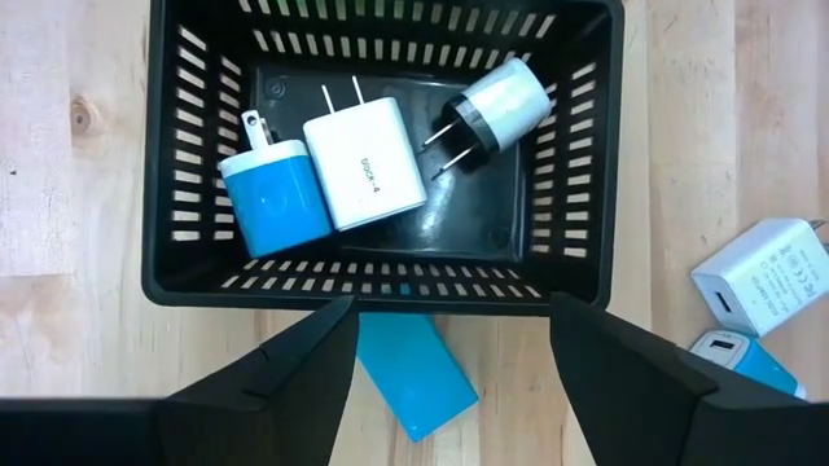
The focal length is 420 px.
### Reading the image line by line, starting at the top like a page of text, which of the teal charger located at x=276, y=205 or the white-and-black cylindrical plug located at x=499, y=110 comes earlier?
the white-and-black cylindrical plug

### Which side of the gripper, right or left, faces away from the teal charger located at x=276, y=205 in the camera image?
right

### After turning the printed photo 360 degrees, which side of the white charger located at x=365, y=168 is the white-and-black cylindrical plug located at x=499, y=110 on, right or left?
right

### Moving leftward in the image from the white-and-black cylindrical plug located at x=499, y=110, is the gripper heading toward or away from the white charger located at x=365, y=168?
toward

### A scanner reads this picture one horizontal line at a time, beginning with the bottom line. Which of the teal charger located at x=276, y=205 or the white-and-black cylindrical plug located at x=499, y=110 does it reach first?
the teal charger

